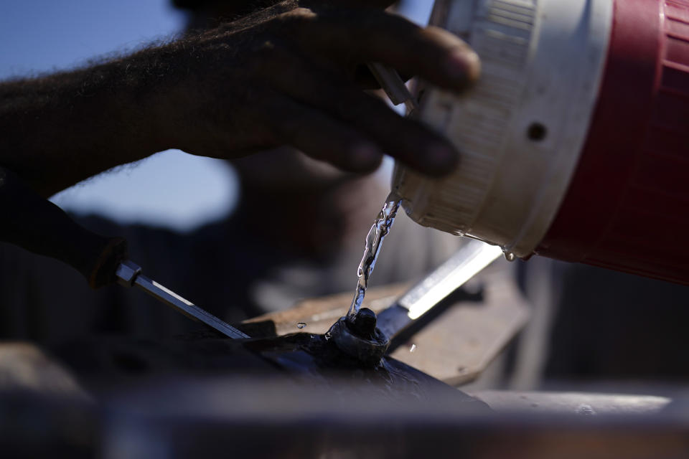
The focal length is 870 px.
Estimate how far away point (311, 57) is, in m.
0.408
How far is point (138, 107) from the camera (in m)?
0.470
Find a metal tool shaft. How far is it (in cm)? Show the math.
Position in the image: (172, 299)
Edges: (118, 267), (248, 336)
Apparent size = sqrt((248 - 118)^2 + (336 - 267)^2) = 147 px
Physical size: about 7.5 cm
Depth = focal length * physical size / apparent size = 870 * 7.5 / 147 = 44.4 cm
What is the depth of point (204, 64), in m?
0.438
